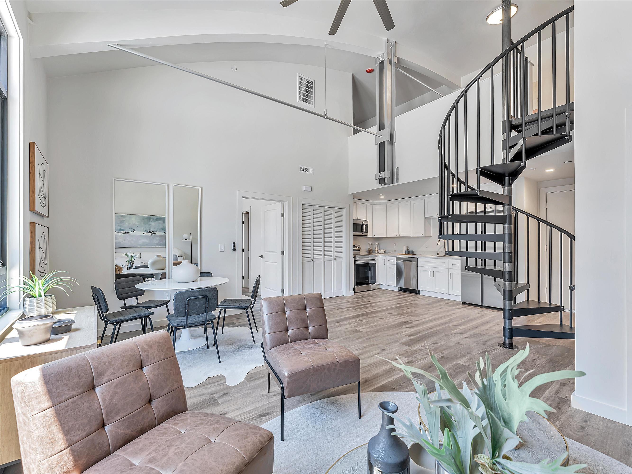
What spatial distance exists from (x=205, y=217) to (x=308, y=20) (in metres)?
3.18

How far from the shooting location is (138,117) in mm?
4471

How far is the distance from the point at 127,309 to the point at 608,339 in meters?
4.43

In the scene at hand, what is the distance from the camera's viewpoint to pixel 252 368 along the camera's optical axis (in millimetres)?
2981

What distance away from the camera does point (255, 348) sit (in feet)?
11.6

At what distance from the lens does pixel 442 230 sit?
3.73 meters

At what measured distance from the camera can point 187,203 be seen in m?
4.81

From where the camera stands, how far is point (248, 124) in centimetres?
549

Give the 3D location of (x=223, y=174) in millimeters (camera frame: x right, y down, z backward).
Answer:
(-1545, -1038, -5191)

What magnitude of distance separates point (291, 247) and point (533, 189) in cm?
453

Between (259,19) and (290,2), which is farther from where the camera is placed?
(259,19)

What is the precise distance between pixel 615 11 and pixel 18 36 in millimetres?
4275

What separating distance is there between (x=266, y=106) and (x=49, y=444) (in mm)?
5537

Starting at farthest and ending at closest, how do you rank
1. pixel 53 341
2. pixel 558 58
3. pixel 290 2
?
pixel 558 58, pixel 290 2, pixel 53 341

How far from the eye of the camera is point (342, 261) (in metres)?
6.81

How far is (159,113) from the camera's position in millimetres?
4625

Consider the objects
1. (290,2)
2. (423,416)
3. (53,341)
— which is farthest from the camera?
(290,2)

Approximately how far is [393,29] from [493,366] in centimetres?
461

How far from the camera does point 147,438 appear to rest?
1281 millimetres

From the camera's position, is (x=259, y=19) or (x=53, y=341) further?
(x=259, y=19)

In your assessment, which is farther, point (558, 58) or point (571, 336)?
point (558, 58)

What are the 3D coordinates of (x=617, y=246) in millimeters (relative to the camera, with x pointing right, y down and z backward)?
(2073, 68, -2054)

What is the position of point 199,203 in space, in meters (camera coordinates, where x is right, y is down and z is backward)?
(-1.83, -0.53, -4.92)
